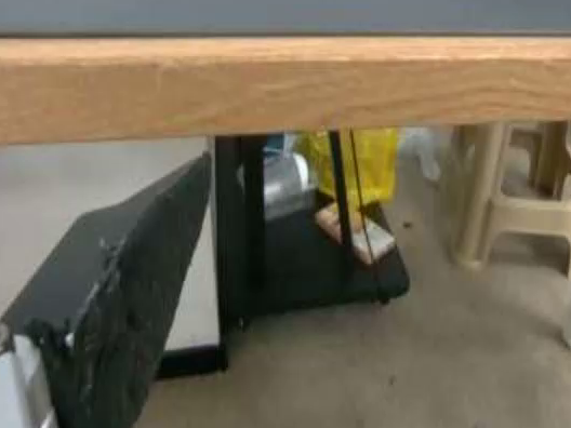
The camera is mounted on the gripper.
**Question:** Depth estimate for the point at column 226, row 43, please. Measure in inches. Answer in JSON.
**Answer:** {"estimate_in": 8.2}

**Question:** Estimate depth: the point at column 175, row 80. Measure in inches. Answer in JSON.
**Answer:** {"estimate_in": 8.0}

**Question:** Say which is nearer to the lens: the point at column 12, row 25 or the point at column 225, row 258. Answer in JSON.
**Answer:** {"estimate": "point at column 12, row 25"}

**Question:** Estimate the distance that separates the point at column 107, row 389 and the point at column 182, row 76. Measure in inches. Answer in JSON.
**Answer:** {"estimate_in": 4.9}

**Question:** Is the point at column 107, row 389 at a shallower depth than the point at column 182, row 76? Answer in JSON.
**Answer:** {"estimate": true}

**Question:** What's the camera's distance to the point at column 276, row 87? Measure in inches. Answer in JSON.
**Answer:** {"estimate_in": 8.1}

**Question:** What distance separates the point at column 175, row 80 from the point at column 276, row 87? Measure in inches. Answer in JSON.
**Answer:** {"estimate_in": 1.5}

